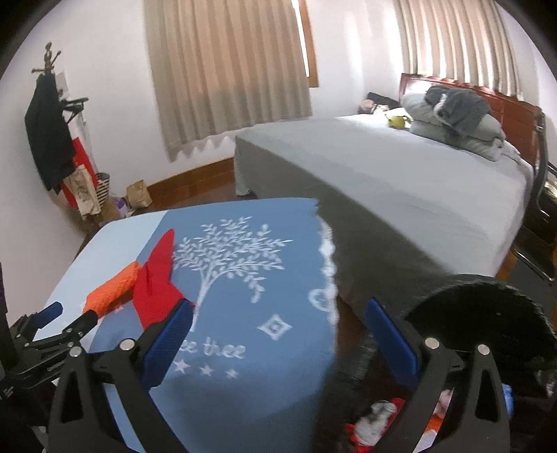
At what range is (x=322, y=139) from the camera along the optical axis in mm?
964

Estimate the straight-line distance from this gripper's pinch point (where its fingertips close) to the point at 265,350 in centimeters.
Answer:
9.3

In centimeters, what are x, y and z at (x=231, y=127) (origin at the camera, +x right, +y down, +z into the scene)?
(-46.6, -106.3, 183.7)

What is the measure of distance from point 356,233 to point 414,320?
0.400m

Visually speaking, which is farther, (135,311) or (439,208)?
(439,208)

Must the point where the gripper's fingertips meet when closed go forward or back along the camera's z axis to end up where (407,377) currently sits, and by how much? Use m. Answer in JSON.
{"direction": "back", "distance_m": 0.071}

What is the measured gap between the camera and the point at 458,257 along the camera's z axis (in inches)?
11.78

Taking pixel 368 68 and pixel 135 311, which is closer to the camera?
pixel 135 311

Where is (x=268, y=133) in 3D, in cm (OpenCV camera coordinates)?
(-6.8, -62.7, 119.1)

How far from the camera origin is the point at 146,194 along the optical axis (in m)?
1.771

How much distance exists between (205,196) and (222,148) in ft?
1.898

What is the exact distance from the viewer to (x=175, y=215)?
419mm

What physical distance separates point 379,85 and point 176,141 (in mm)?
2594

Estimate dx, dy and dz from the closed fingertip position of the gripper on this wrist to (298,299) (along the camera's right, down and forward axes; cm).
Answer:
(2.0, 3.3, 10.1)

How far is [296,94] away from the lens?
6.085 ft

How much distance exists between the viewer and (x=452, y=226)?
343mm

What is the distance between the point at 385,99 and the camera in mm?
2027

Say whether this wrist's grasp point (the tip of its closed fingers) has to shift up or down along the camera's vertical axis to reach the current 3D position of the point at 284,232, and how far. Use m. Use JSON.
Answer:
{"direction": "up", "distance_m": 0.044}

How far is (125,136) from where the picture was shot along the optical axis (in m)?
1.449

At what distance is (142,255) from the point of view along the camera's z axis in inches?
12.99

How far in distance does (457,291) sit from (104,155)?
2430mm

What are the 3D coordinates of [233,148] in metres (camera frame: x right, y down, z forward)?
(-0.473, -0.903, 2.011)

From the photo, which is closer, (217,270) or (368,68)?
(217,270)

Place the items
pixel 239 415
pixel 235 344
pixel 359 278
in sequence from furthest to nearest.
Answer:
pixel 359 278 → pixel 235 344 → pixel 239 415

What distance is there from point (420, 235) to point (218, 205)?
42.4 cm

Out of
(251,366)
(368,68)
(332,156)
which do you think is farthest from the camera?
(368,68)

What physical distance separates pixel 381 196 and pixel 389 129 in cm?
111.1
